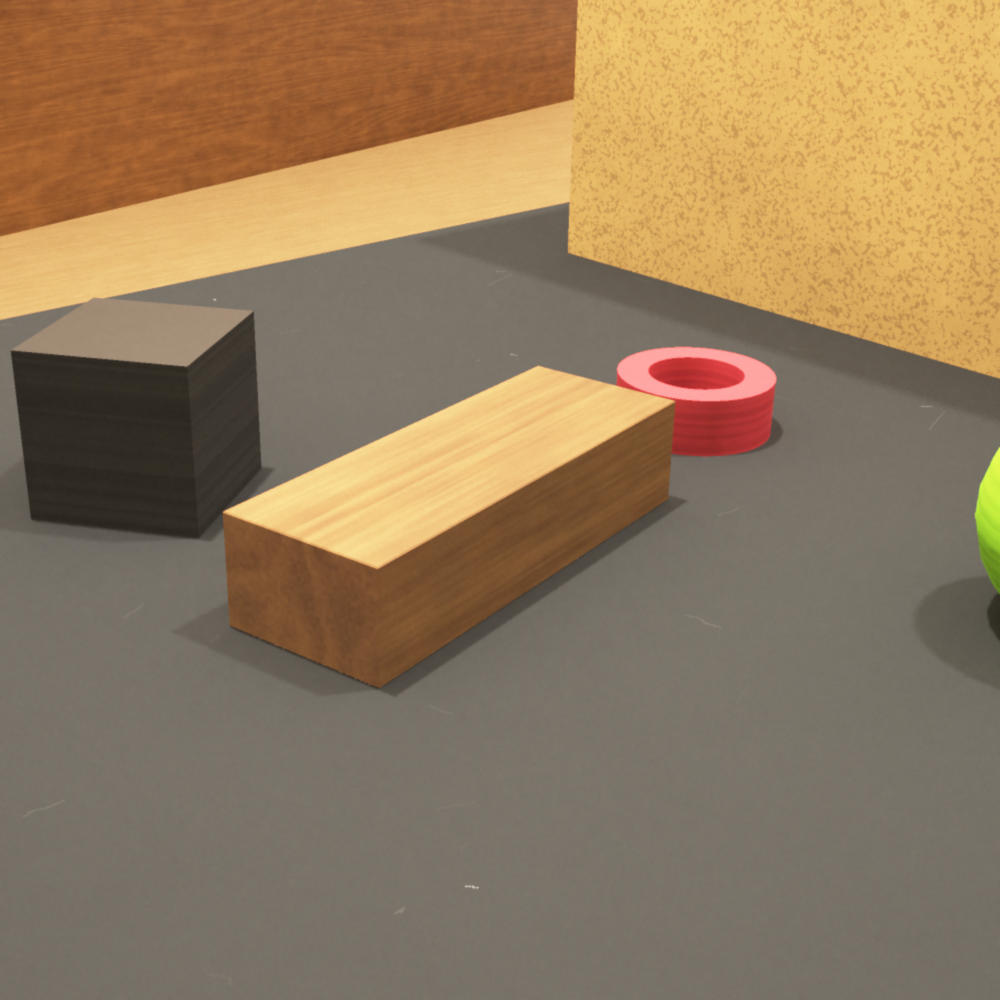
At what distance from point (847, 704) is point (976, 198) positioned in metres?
0.267

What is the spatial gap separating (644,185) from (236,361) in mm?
281

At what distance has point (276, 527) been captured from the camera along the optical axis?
0.355 m

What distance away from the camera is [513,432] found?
413mm

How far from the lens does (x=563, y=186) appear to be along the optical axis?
4570 millimetres

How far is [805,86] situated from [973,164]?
0.078m

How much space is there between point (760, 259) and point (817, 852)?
1.211ft

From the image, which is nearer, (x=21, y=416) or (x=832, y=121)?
(x=21, y=416)

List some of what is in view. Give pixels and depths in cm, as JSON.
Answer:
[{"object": "block", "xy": [444, 520], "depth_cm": 36.1}]

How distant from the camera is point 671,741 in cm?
33.3

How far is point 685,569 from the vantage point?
0.410 meters

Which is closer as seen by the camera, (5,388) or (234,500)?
(234,500)

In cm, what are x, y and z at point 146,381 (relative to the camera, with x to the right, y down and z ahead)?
(-9.5, -3.2, 40.4)

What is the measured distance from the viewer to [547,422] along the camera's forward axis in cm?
42.0

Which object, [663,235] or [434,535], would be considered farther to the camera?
[663,235]

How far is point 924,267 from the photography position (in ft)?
1.862

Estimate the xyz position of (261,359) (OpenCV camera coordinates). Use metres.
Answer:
(-0.089, -0.052, 0.559)

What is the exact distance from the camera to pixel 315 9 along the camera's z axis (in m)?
4.648
